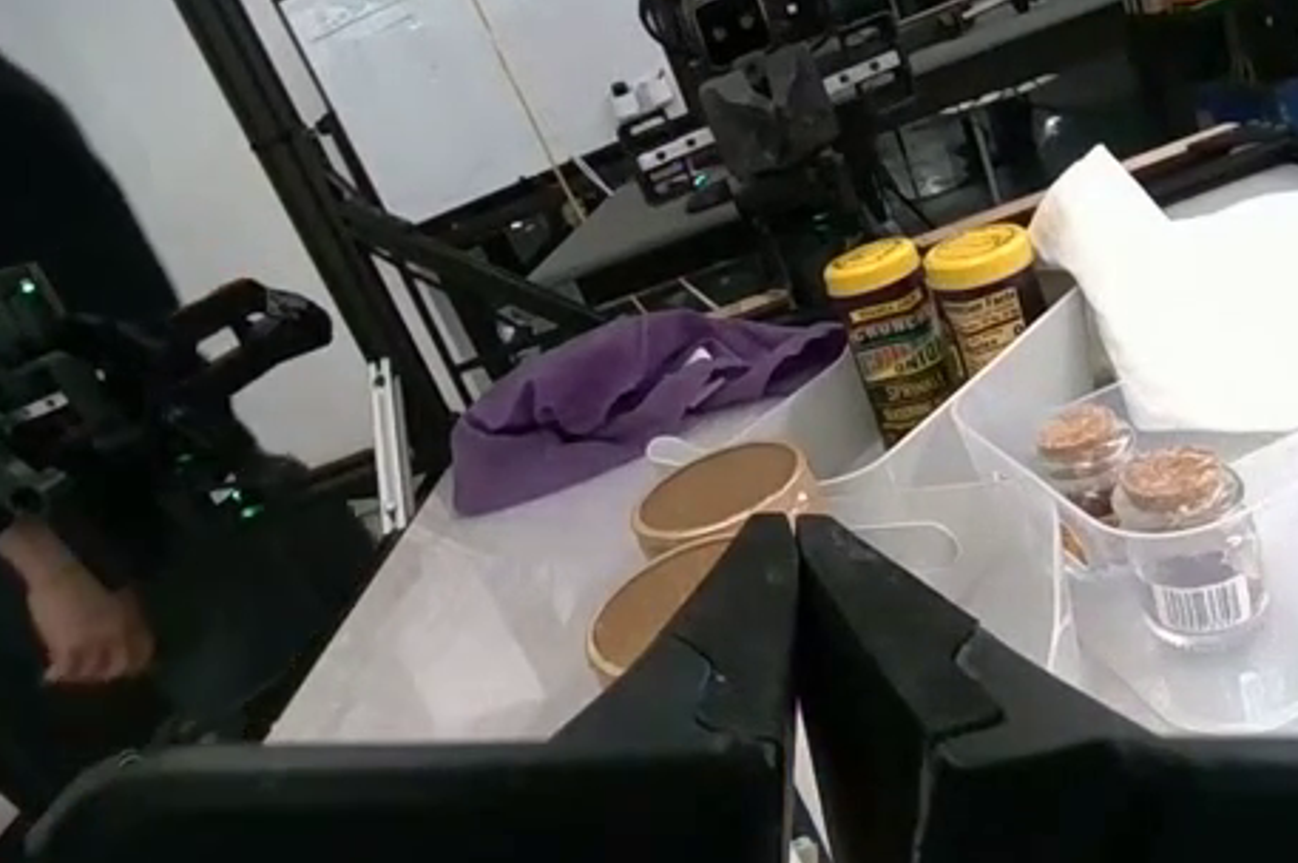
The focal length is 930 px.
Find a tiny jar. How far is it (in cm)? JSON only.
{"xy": [1180, 495], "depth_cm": 29.0}
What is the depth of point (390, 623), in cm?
57.1
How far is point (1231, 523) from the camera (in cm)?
29.5
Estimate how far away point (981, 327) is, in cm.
43.0
